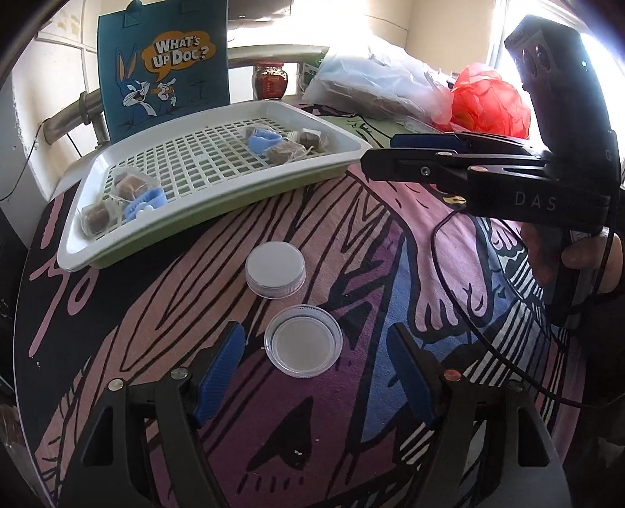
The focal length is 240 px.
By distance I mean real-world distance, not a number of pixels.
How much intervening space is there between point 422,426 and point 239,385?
0.105 m

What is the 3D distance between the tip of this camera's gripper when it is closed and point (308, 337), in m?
0.008

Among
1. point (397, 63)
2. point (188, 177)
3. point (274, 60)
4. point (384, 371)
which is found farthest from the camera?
point (274, 60)

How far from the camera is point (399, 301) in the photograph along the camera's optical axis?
154 mm

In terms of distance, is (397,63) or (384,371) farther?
(397,63)

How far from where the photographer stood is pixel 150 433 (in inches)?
3.29

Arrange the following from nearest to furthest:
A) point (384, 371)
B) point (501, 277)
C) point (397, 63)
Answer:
point (384, 371) → point (501, 277) → point (397, 63)

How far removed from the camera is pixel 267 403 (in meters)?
0.108

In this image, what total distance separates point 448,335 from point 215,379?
0.142 meters

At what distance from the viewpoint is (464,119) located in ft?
1.124

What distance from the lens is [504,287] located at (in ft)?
0.548

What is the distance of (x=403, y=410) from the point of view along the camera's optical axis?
0.108 m

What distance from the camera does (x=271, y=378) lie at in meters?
0.117

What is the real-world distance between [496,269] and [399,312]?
12.5 centimetres

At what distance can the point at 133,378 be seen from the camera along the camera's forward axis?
0.101 meters

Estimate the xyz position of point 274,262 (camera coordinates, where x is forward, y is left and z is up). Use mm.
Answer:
(152, 26, 0)

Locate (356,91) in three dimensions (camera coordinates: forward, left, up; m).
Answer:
(0.379, -0.084, 0.334)

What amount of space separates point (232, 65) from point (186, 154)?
0.378 meters

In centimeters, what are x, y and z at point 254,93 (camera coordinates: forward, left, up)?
(48.5, 15.1, 42.6)

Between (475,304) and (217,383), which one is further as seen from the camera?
(475,304)

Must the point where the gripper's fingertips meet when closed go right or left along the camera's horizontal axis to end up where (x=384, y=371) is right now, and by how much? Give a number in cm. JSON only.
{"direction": "right", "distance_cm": 4.0}

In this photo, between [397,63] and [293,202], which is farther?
[397,63]

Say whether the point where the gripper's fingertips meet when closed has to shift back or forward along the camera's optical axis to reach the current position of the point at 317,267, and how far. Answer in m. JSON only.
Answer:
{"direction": "forward", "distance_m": 0.036}

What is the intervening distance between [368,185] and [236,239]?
5.81 inches

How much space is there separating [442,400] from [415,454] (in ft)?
0.221

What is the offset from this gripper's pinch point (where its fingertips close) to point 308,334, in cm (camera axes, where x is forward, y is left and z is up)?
(0.2, 0.3, -0.7)

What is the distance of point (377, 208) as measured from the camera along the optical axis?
8.49 inches
